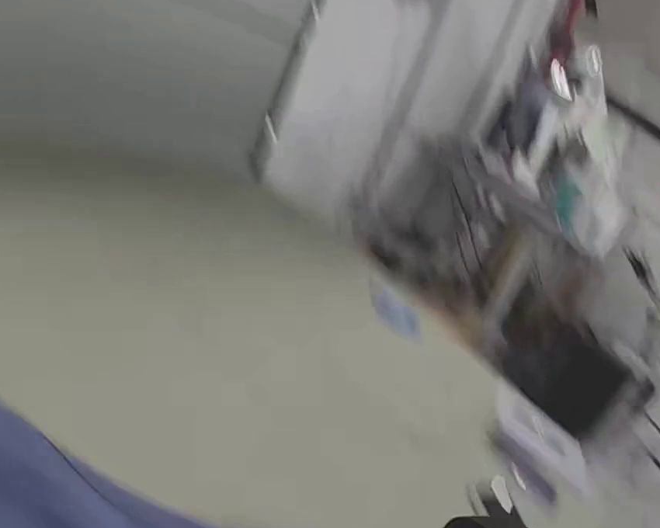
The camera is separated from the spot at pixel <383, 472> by 0.462 meters.
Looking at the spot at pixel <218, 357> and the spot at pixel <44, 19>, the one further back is the spot at pixel <44, 19>.
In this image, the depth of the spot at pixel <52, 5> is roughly 0.913 meters.
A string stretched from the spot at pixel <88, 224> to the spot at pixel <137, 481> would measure 0.435 meters.
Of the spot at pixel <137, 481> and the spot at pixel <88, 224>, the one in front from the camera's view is the spot at pixel <137, 481>.
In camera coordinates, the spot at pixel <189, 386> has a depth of 0.418 meters.
